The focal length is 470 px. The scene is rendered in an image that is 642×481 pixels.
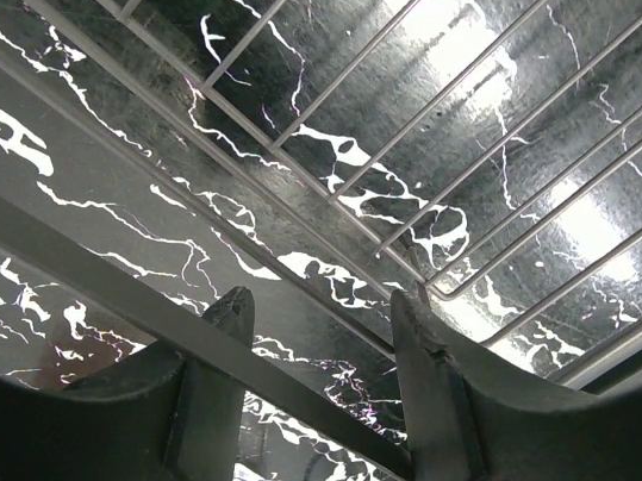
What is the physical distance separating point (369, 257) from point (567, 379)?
0.541 feet

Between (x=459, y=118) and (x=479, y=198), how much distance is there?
0.04 metres

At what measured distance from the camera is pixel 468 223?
0.22 meters

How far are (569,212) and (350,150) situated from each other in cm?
11.4

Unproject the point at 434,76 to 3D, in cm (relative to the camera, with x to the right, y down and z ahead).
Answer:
(4.4, -6.4, 18.0)

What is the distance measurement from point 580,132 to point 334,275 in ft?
0.42

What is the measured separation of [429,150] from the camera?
7.71 inches

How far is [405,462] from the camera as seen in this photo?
118 millimetres

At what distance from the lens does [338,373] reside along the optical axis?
26.1cm

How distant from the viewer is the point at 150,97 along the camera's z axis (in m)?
0.17

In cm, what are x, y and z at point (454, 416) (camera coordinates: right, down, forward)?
(2.2, 2.9, 7.7)

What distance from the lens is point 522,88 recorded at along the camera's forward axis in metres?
0.19

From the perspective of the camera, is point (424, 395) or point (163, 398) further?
point (424, 395)

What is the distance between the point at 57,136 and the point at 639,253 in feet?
0.91

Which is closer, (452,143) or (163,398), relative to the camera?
(163,398)

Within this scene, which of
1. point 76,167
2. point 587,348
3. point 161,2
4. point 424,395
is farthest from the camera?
point 587,348

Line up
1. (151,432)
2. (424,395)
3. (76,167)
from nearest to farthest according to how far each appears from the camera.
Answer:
1. (151,432)
2. (424,395)
3. (76,167)

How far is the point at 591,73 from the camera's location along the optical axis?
7.28 inches

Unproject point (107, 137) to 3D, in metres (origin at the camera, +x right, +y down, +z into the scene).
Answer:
(-0.082, -0.040, 0.180)

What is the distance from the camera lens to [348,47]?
0.17 metres

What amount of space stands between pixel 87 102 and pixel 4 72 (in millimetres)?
28

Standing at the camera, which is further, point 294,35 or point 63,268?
point 294,35

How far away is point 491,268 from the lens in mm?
231
